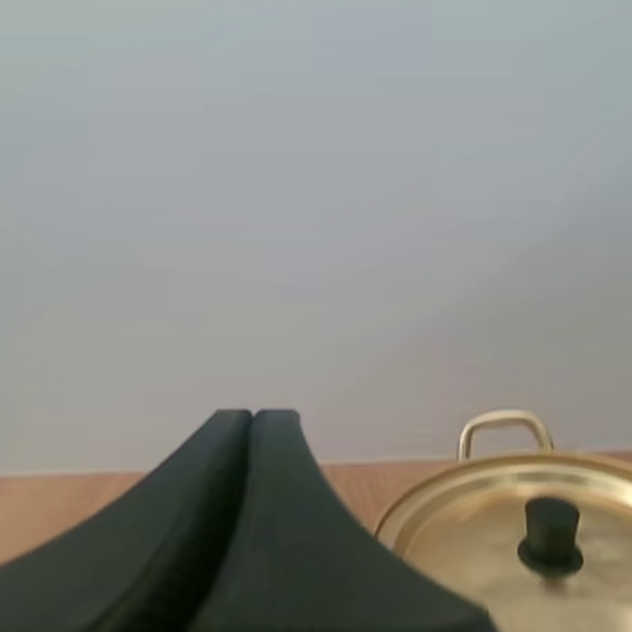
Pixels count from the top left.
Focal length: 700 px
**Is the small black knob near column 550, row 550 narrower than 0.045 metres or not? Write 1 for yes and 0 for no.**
1

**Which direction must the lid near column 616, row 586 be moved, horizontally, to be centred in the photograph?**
Left

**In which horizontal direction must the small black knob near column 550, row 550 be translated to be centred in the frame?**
Left

